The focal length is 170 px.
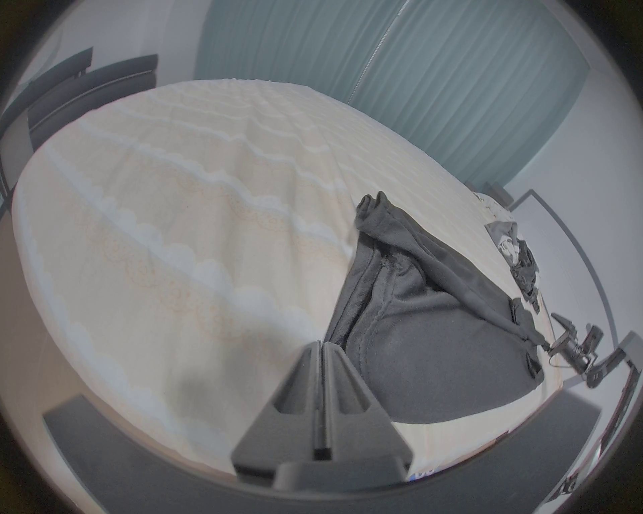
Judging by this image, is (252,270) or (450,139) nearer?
(252,270)

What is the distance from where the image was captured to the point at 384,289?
0.123m

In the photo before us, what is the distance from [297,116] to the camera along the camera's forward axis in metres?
0.302

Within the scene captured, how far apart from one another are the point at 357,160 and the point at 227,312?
0.999ft

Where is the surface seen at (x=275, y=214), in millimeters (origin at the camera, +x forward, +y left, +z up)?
(135, 35, 35)

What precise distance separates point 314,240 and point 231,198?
0.075 m

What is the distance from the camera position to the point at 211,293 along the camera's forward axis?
8.3cm

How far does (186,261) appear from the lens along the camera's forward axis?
0.279 ft

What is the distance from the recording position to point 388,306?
0.116 metres

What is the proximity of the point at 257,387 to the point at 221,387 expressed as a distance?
0.055 feet

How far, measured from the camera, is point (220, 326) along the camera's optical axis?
3.00 inches

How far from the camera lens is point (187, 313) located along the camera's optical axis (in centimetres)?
7.2

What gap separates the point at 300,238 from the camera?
132 mm

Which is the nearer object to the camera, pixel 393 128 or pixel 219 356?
pixel 219 356

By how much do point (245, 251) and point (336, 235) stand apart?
0.254 feet

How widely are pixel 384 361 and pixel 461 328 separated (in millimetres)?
110

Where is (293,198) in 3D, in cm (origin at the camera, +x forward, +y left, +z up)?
(15.5, 2.3, 5.4)

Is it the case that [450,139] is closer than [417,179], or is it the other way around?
[417,179]

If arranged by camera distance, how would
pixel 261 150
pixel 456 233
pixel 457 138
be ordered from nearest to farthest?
pixel 261 150 < pixel 456 233 < pixel 457 138

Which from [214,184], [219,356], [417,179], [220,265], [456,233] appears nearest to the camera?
[219,356]

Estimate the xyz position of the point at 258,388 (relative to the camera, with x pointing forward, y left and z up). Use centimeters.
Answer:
(6.7, 2.9, -6.2)

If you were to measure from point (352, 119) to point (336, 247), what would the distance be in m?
0.644

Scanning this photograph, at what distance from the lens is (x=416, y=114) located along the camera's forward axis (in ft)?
3.484
